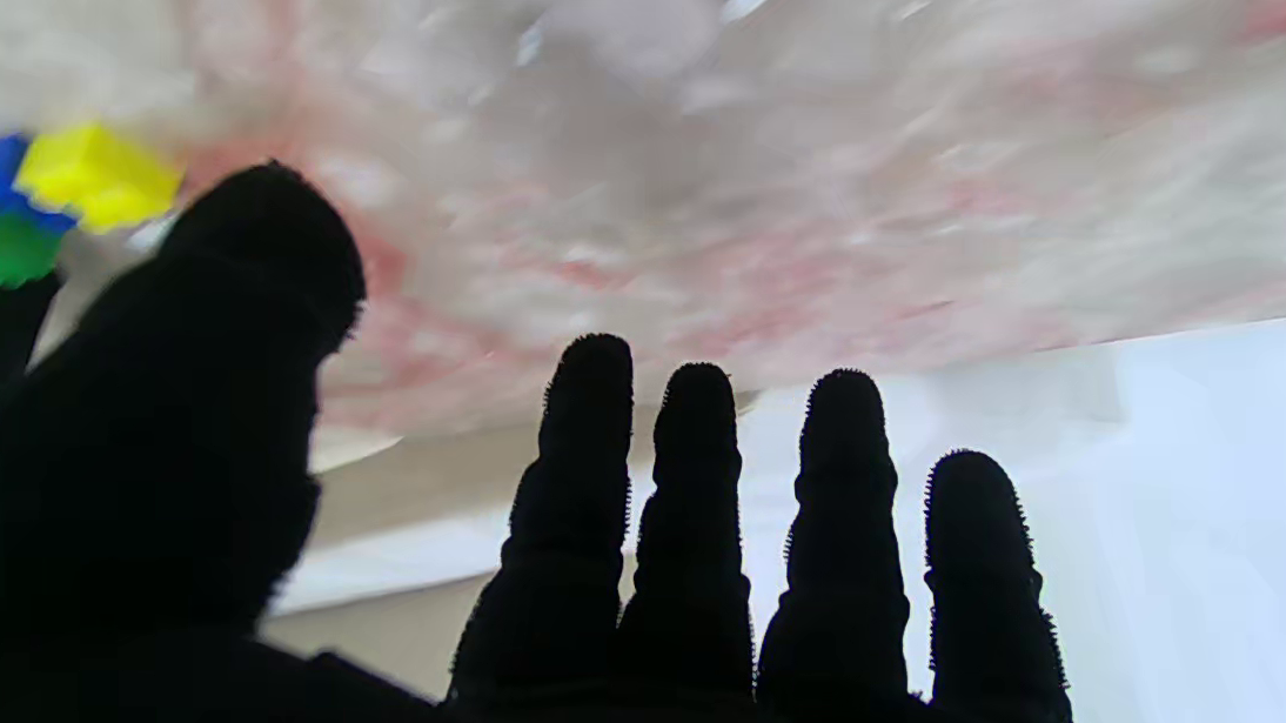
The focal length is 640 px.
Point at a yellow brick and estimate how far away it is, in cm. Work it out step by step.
Pixel: (93, 178)
Endpoints: (80, 221), (119, 135)
Apparent size = √((119 - 80)² + (221 - 135)²) = 94 px
True size ≈ 3.6 cm
Depth = focal length · true size / apparent size = 640 · 3.6 / 94 = 24.5 cm
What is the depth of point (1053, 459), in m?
0.459
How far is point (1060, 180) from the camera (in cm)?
27.7
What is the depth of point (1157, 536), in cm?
42.1
